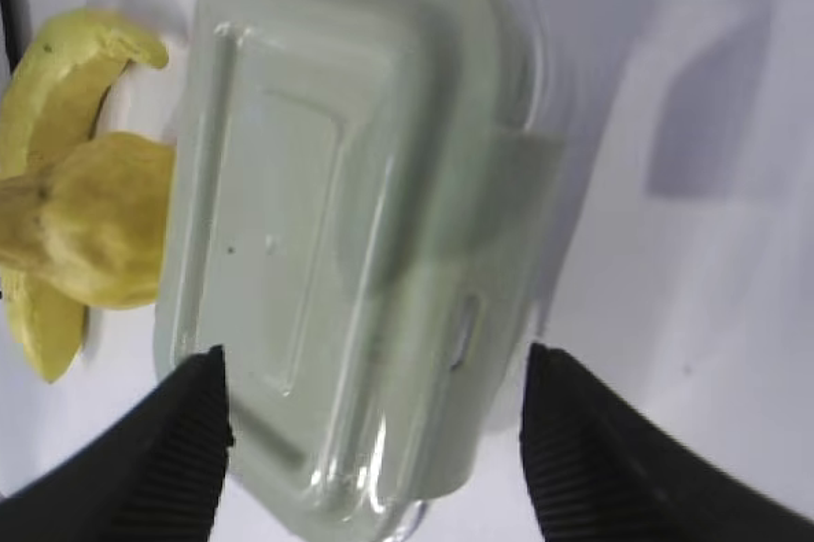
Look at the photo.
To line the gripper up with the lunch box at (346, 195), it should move 0.5 cm left and 2.5 cm up.
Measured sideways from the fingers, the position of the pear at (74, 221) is 10.0 cm left.
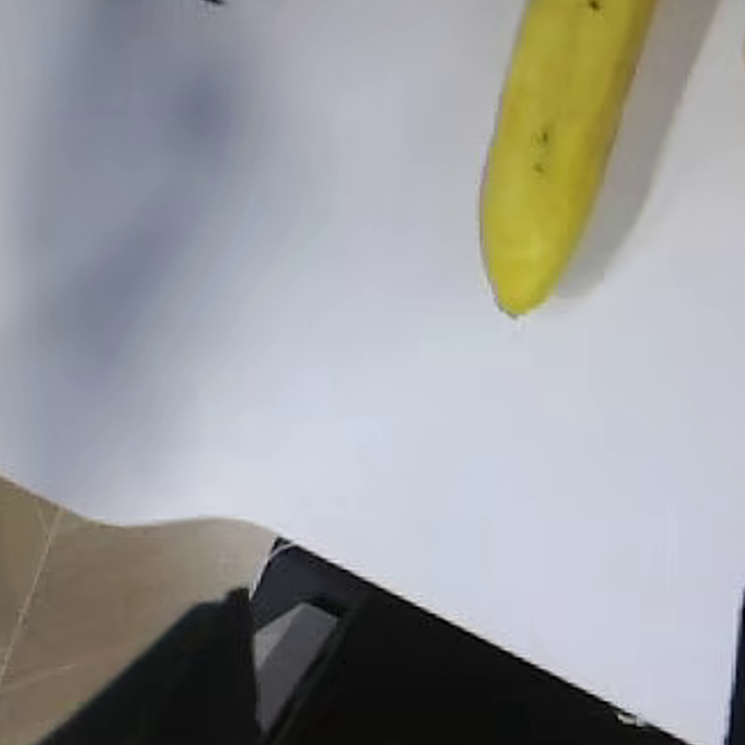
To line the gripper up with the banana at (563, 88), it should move 2.3 cm right and 3.5 cm up.
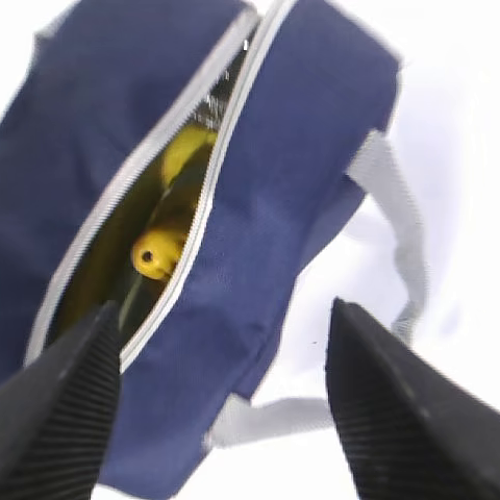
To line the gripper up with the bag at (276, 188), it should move 2.1 cm right and 1.3 cm up.
